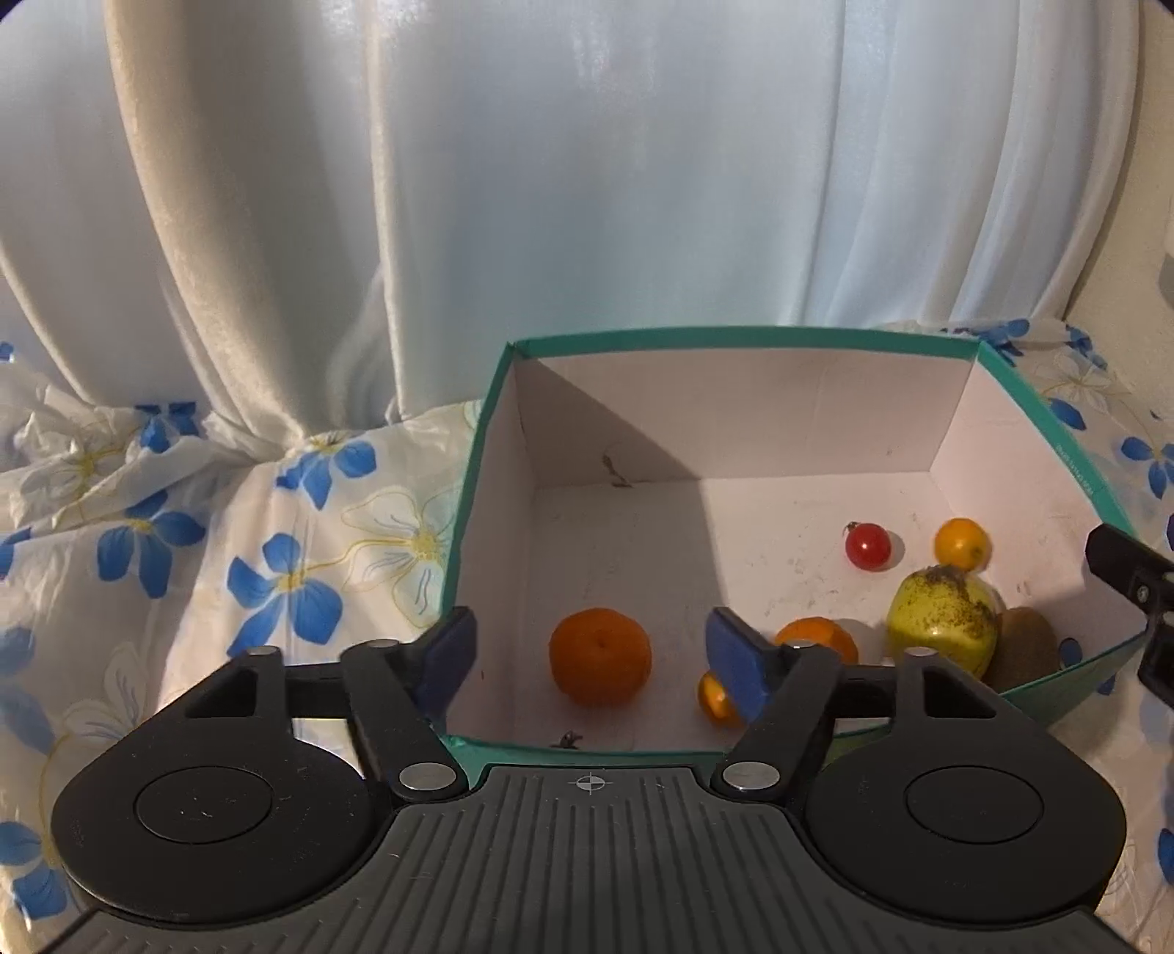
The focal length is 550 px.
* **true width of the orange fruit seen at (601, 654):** 4.5 centimeters
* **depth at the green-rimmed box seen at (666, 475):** 33.8 centimeters
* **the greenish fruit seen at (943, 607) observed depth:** 20.3 centimeters
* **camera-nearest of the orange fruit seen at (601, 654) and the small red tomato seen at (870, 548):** the orange fruit
